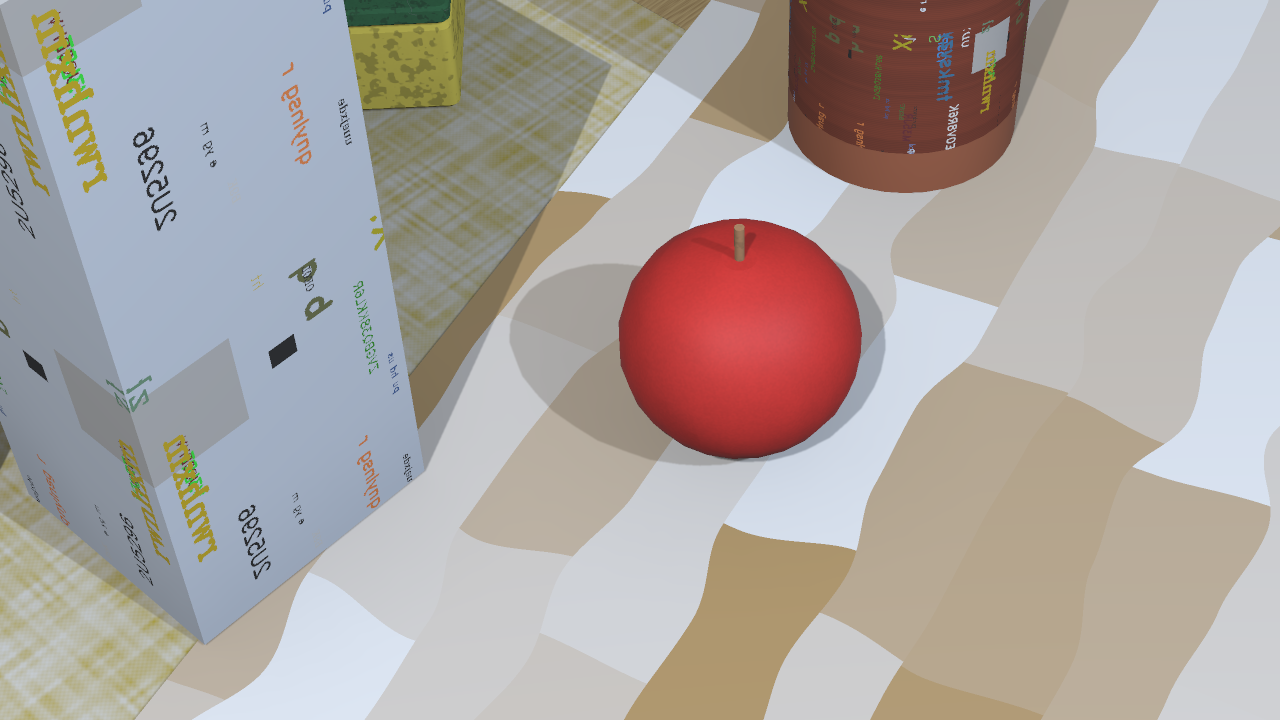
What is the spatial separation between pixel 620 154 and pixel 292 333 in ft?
0.574

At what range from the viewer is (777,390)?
501 millimetres

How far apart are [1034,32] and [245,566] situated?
0.304 metres

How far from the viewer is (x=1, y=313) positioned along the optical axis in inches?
18.28

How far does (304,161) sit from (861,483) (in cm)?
17.0

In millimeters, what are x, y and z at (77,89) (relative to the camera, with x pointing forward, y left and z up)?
(386, 104, 50)

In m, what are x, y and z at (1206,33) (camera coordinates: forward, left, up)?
(0.647, -0.175, 0.101)

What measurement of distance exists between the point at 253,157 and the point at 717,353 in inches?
4.93

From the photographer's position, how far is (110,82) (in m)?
0.391

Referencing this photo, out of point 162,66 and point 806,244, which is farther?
point 806,244

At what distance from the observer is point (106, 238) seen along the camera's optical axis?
1.347 ft

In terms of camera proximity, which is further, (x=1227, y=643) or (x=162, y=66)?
(x=1227, y=643)

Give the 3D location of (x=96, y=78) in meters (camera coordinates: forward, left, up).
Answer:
(0.388, 0.101, 0.052)

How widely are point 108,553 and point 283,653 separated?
0.174 feet

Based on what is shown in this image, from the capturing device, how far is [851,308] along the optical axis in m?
0.515

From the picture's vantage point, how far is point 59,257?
0.416 meters

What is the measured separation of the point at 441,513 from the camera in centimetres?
52.8

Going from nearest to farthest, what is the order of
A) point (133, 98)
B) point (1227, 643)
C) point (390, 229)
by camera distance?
point (133, 98) → point (1227, 643) → point (390, 229)

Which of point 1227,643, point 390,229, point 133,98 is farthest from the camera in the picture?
point 390,229

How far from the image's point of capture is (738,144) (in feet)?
2.033

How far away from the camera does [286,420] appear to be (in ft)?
1.584

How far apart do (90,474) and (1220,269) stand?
1.002ft
